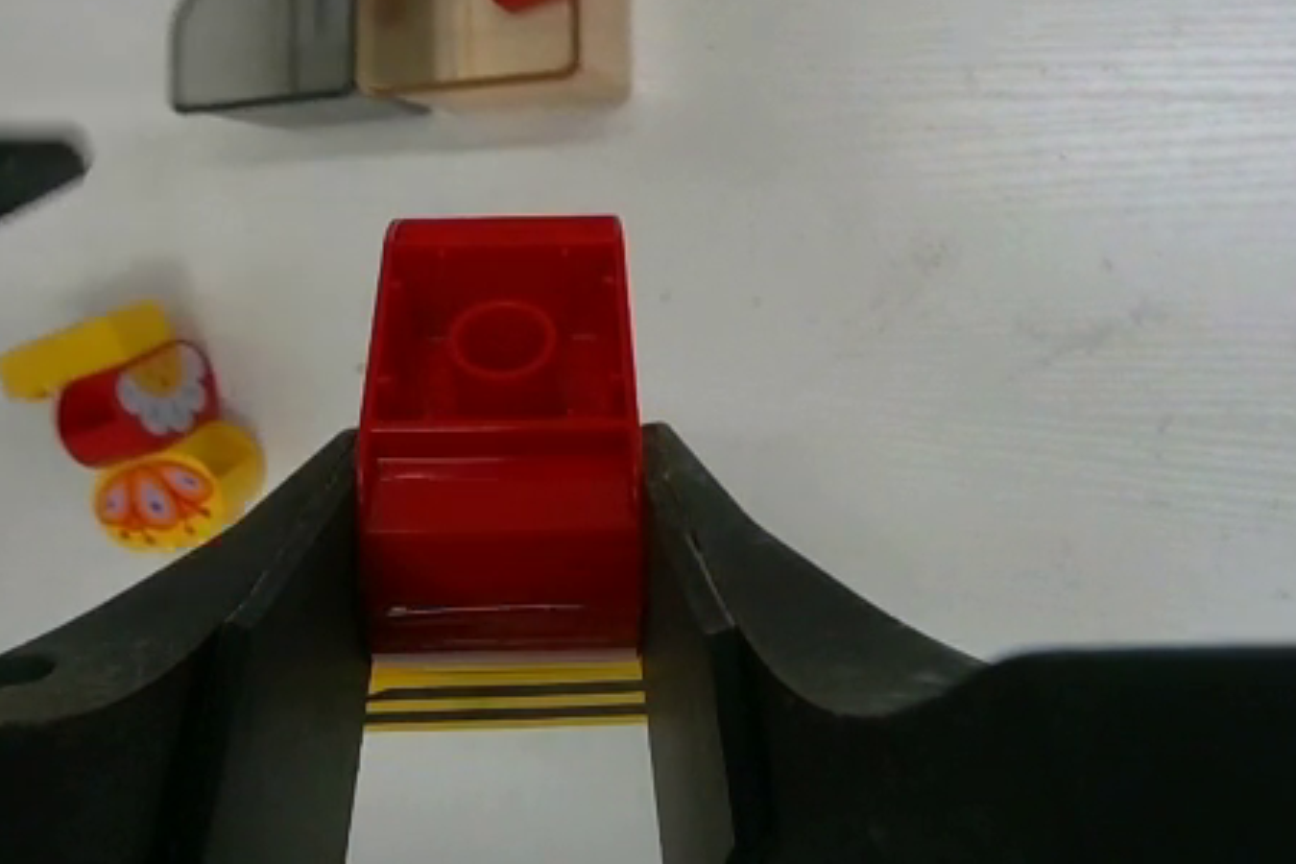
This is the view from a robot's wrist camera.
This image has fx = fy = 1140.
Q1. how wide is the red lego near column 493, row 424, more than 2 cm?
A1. Yes

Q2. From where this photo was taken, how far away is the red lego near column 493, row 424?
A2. 0.13 m.

